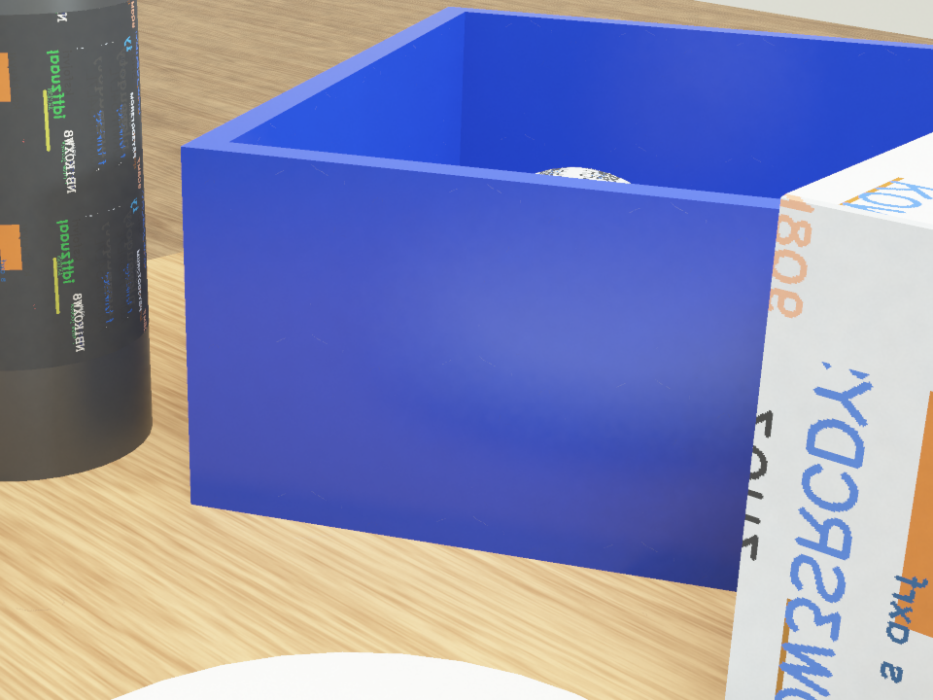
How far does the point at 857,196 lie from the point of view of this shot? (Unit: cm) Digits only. 32.8
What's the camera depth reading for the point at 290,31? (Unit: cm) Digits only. 499.9
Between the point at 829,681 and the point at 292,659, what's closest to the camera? point at 829,681
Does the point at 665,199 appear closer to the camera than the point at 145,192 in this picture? Yes.
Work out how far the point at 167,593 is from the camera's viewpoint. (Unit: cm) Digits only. 46.5
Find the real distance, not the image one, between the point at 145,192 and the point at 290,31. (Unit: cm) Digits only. 192.9
